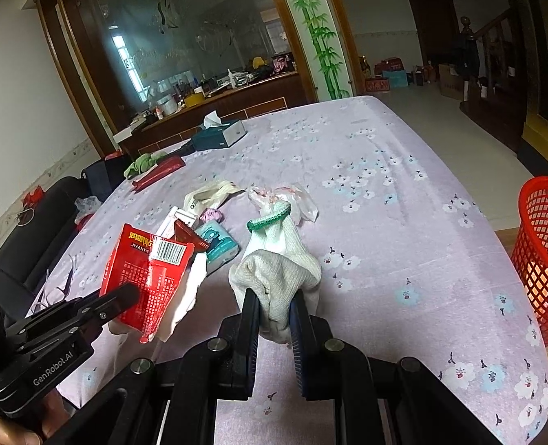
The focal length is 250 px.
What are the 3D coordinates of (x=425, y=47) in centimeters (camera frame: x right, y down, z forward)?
(270.8, -316.3, 305.2)

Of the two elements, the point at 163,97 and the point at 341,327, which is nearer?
the point at 341,327

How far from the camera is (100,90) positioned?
3.864 ft

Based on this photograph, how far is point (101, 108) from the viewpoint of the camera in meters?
1.24

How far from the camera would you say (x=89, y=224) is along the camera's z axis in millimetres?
602

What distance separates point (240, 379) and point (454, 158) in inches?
84.79

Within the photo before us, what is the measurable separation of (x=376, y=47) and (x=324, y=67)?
11.621ft

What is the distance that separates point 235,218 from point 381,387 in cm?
32.7

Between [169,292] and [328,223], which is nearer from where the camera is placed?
[169,292]

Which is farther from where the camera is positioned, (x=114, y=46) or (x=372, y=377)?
(x=114, y=46)

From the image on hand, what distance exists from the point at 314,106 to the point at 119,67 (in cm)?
146.3

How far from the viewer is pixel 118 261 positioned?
168 mm

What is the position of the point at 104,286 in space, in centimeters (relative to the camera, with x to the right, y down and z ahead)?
(-13.4, 5.0, 16.0)

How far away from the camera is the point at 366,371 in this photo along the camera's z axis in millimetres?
62

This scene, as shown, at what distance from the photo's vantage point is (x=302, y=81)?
1072 millimetres

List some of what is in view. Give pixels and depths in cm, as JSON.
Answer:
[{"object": "green cuff", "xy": [269, 219], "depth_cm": 15.8}]

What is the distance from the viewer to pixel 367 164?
14.87 inches

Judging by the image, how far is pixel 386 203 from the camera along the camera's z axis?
291 mm
